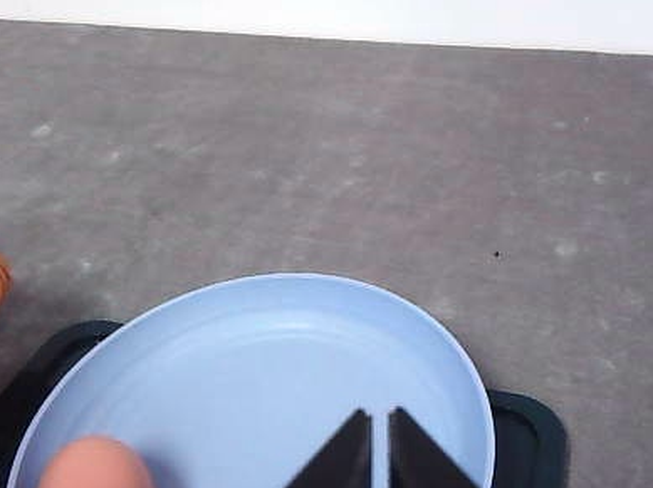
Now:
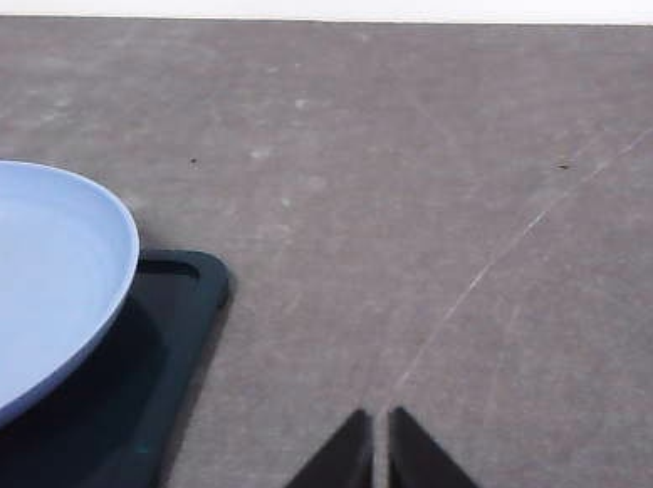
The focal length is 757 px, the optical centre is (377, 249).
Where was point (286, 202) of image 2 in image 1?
[605, 324]
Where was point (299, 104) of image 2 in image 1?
[597, 179]
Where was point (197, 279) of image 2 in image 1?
[536, 438]
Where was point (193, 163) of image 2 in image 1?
[499, 258]
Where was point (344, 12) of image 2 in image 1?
[632, 44]
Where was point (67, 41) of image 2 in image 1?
[348, 75]
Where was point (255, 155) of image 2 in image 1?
[561, 251]
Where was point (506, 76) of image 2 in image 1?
out of view
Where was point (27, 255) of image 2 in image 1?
[367, 387]
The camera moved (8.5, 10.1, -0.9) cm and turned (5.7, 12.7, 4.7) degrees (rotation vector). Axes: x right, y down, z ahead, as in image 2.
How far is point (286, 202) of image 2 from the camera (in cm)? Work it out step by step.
In image 1: (605, 324)
Lens distortion: small
With the camera's turn undone = (605, 324) rotated by (-5.7, -12.7, -4.7) degrees = (441, 385)
Disparity in y = 385 - 202 = 183 px
Pixels from centre = 385 - 249 = 136 px
Depth = (focal length × move down - pixels from centre × move ahead) / disparity = (757 × 10.1 - 136 × (-0.9)) / 183 = (7645.7 - (-122.4)) / 183 = 7768.1 / 183 = 42.4 cm
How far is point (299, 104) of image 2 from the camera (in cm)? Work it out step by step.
In image 1: (597, 179)
Lens distortion: small
With the camera's turn undone = (597, 179) rotated by (-5.7, -12.7, -4.7) degrees = (420, 246)
Disparity in y = 246 - 104 = 142 px
Pixels from centre = 246 - 249 = -3 px
Depth = (focal length × move down - pixels from centre × move ahead) / disparity = (757 × 10.1 - (-3) × (-0.9)) / 142 = (7645.7 - 2.7) / 142 = 7643 / 142 = 53.8 cm
